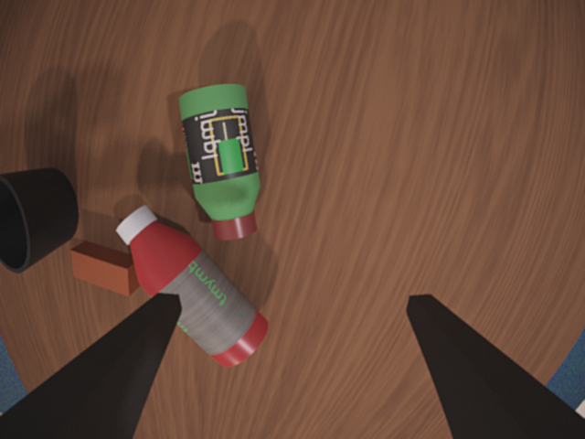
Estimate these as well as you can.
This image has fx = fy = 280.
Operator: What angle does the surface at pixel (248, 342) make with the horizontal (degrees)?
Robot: 40
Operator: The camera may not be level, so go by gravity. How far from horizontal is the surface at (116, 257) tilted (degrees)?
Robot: 90
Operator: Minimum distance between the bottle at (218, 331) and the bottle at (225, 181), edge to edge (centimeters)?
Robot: 1.6
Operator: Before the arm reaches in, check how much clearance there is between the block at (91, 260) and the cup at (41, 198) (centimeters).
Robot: 1.3
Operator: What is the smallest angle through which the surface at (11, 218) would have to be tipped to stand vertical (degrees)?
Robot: 3
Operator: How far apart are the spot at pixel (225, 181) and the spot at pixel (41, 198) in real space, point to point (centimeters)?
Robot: 16.2
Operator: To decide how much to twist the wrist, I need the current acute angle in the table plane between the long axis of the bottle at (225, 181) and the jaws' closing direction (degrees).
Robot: 82
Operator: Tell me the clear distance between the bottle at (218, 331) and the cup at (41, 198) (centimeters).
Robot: 6.9
